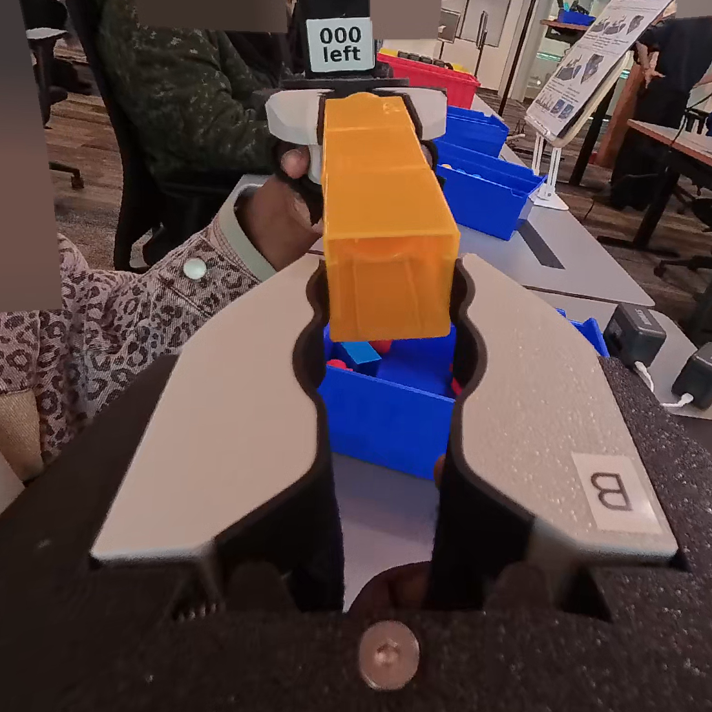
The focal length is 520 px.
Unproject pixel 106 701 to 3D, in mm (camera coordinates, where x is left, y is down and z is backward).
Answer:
(22, 30, -53)

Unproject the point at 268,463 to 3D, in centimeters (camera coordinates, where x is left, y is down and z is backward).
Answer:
(1.2, 1.4, -7.7)

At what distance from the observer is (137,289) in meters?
0.392

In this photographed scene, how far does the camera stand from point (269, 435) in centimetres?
8.1

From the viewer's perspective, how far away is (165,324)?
39.0 centimetres

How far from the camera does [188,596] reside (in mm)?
67

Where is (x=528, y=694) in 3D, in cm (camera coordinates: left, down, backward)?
(-1.6, 3.0, -5.0)

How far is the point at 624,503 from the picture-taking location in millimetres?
69

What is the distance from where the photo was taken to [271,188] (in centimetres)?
33.1

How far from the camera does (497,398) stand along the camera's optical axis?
8.4 cm

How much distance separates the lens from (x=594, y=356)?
91 mm

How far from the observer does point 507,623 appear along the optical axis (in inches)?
2.18
